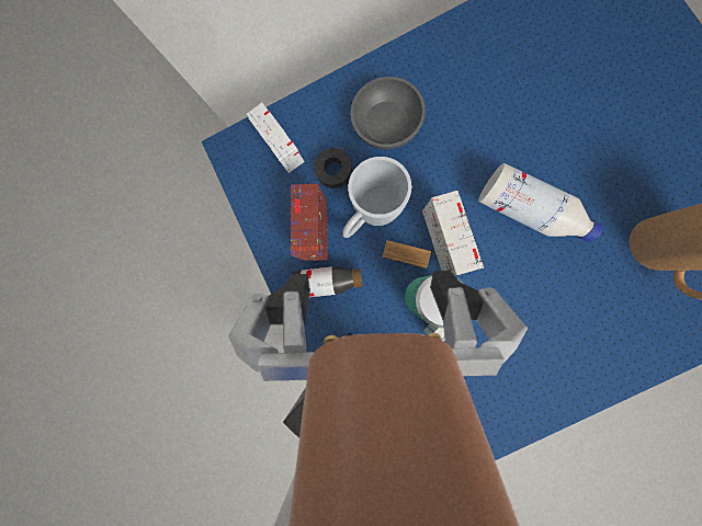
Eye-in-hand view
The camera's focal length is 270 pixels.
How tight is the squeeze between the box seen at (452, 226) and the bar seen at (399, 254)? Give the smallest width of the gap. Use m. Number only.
0.010
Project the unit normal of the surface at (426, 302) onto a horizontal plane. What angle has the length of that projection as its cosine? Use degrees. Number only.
89
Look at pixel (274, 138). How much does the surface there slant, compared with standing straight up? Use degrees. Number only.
90
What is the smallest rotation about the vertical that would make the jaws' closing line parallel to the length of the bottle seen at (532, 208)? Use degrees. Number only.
31
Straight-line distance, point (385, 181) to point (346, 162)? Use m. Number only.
0.075
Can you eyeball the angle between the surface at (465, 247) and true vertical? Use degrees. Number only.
90
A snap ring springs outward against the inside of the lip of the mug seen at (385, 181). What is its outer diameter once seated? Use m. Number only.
0.079
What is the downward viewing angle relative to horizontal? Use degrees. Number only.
84
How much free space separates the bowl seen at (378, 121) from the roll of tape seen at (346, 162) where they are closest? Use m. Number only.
0.032
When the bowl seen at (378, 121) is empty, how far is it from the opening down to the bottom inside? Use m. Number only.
0.029
